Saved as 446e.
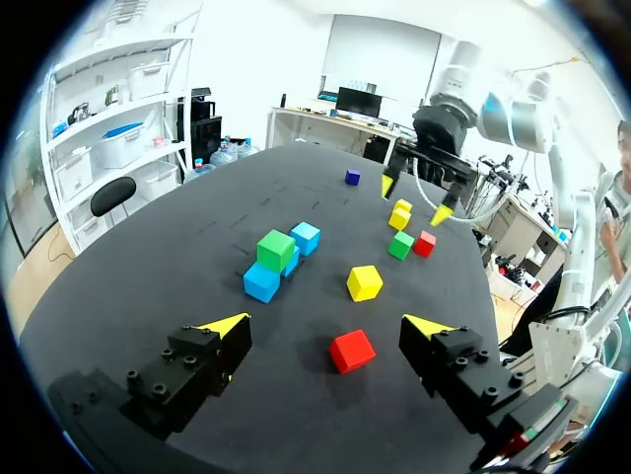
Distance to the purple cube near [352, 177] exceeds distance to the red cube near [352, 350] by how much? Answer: approximately 33.4 cm
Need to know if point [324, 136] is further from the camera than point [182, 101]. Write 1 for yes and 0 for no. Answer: 1
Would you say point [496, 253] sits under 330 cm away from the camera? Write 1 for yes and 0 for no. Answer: 1
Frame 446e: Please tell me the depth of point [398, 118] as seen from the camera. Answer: approximately 245.7 cm
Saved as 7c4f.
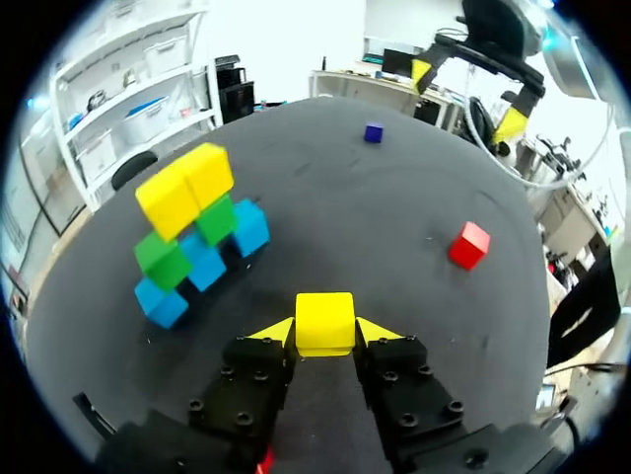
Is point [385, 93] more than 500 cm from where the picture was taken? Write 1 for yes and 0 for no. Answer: 0
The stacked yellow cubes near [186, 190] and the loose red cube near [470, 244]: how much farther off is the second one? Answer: approximately 5.7 cm
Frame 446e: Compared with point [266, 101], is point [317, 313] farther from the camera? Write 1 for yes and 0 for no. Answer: 0
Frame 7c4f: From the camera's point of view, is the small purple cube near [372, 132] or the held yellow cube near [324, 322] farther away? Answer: the small purple cube
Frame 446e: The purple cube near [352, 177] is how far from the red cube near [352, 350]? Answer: approximately 42.4 cm
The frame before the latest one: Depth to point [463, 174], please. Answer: approximately 24.2 cm
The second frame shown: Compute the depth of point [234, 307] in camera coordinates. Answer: approximately 14.2 cm
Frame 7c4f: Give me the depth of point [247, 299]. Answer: approximately 14.7 cm
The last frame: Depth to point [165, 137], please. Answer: approximately 94.8 cm
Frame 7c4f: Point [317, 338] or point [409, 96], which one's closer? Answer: point [317, 338]
